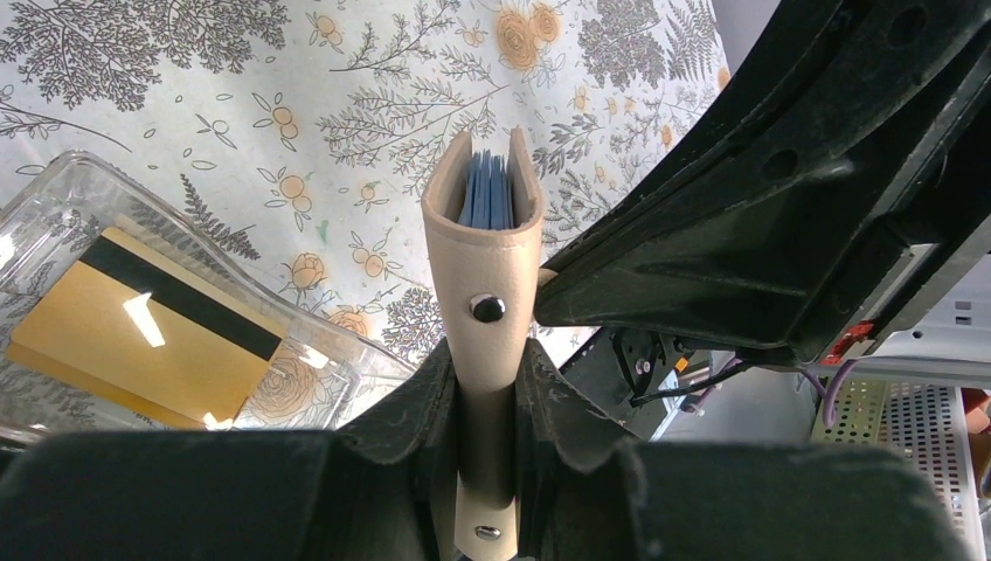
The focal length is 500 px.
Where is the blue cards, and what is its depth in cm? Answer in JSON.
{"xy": [487, 193], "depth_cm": 11.1}
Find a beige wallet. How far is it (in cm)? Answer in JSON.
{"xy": [483, 263], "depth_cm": 9.0}
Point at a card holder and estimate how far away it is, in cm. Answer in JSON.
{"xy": [70, 170], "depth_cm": 20.1}
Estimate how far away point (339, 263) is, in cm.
27.5
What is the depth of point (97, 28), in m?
0.209
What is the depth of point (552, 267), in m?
0.155
